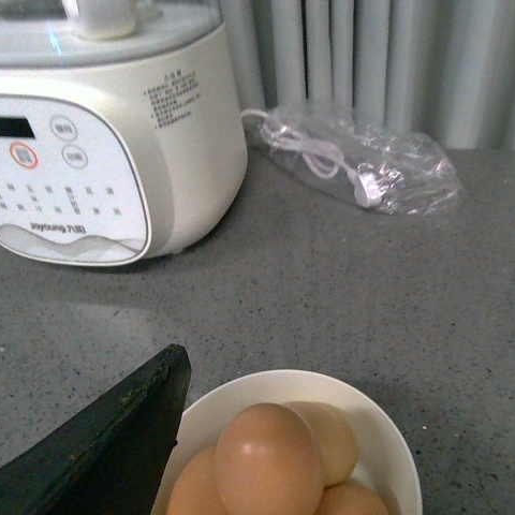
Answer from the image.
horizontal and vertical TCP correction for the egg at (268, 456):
left 2.7 cm / down 6.6 cm
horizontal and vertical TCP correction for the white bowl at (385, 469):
right 2.2 cm / down 10.9 cm
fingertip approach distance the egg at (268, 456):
2.1 cm
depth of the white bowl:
19.4 cm
